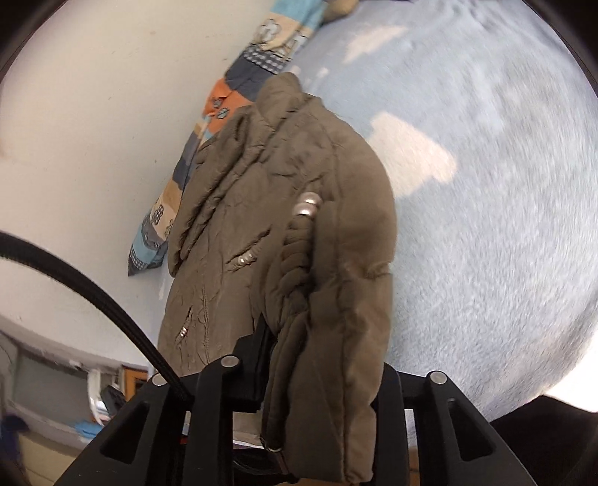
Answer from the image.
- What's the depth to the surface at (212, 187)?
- Maybe 350 millimetres.
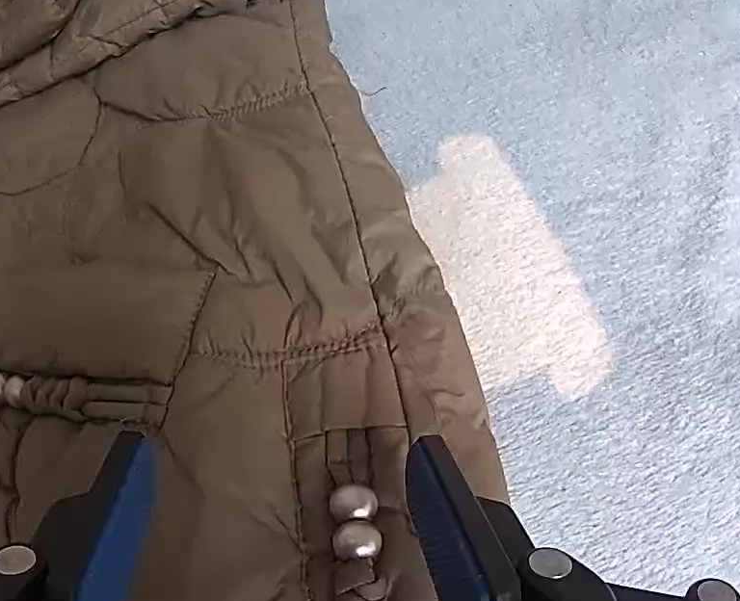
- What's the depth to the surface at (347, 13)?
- Maybe 272 millimetres.
